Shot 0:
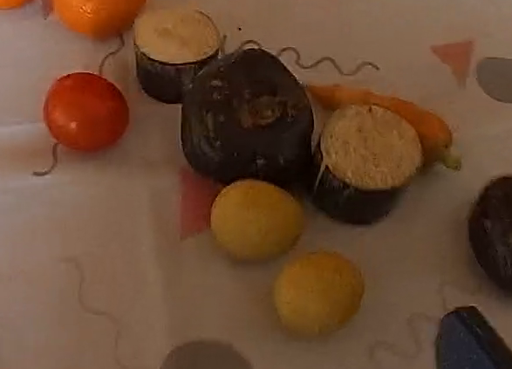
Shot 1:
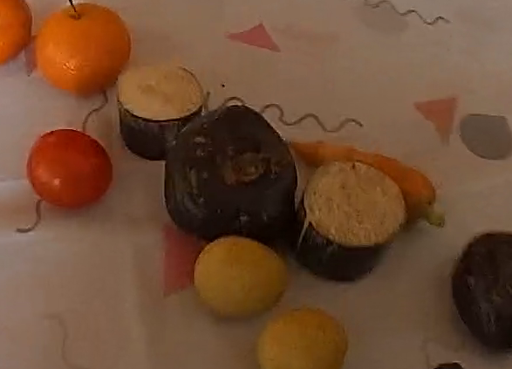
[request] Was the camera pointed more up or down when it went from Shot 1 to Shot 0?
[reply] Down
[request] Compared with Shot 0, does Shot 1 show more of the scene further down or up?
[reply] Up
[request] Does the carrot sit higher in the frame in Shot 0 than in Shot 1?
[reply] Yes
